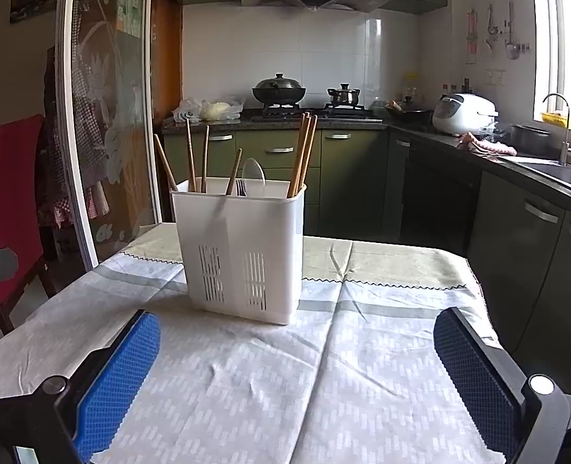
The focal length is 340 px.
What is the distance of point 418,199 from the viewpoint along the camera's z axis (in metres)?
1.50

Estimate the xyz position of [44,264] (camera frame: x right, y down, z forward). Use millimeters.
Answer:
(-1035, 148, 1177)

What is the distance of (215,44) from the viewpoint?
79.27 inches

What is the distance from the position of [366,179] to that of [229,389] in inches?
69.50

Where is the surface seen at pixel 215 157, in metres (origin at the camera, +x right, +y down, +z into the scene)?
(-0.383, -0.408, 1.797)

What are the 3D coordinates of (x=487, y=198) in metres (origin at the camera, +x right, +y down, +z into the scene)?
(0.675, -0.109, 0.981)

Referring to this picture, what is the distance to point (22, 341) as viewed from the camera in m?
0.32

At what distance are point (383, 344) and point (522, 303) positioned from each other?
76.5 cm

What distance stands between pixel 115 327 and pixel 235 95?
2.08 meters

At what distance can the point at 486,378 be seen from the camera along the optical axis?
0.238 feet

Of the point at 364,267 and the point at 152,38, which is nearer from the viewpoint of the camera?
the point at 364,267

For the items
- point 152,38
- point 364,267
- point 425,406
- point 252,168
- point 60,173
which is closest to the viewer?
point 425,406

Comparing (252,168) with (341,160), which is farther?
(341,160)

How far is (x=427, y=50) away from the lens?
6.623ft

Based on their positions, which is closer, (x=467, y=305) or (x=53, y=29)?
(x=467, y=305)

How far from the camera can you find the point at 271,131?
5.806ft

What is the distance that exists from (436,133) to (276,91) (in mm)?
922

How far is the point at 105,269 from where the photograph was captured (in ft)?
1.63

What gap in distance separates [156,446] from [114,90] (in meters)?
1.25

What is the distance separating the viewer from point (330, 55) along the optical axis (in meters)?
2.11

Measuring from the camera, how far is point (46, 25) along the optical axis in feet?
5.74

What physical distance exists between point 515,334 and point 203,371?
96.7 centimetres

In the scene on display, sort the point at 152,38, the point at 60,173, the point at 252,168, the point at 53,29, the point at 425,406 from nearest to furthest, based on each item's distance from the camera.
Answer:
1. the point at 425,406
2. the point at 252,168
3. the point at 60,173
4. the point at 152,38
5. the point at 53,29
